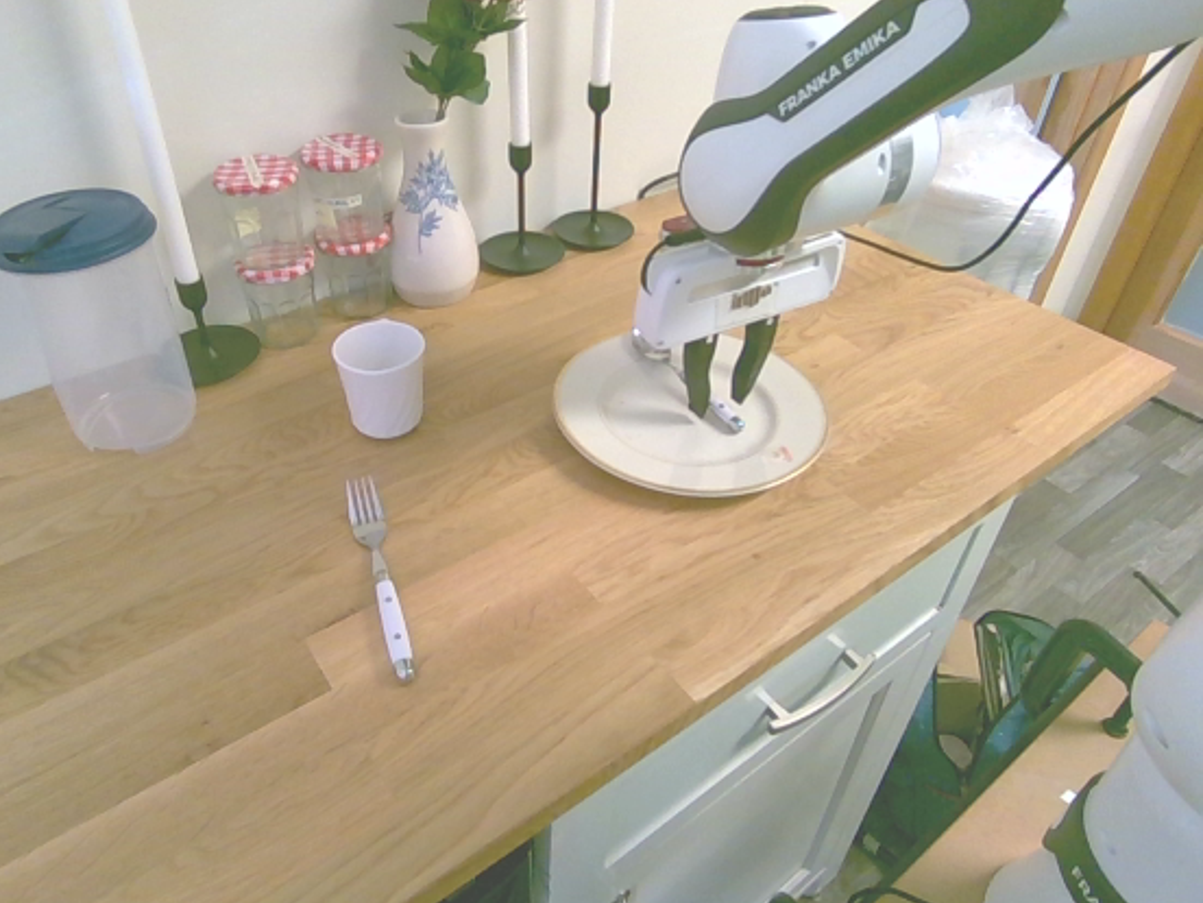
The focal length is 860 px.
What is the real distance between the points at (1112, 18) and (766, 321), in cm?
39.7
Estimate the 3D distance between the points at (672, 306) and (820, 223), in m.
0.16
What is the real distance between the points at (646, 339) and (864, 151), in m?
0.26
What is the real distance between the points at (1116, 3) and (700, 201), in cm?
22.8
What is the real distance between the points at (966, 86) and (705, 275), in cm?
28.2
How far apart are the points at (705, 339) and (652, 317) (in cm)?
7.1
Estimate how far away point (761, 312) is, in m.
0.73
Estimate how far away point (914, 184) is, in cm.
55.3
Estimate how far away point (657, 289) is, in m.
0.67
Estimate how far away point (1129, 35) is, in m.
0.38
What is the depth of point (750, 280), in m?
0.71
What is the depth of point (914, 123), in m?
0.44
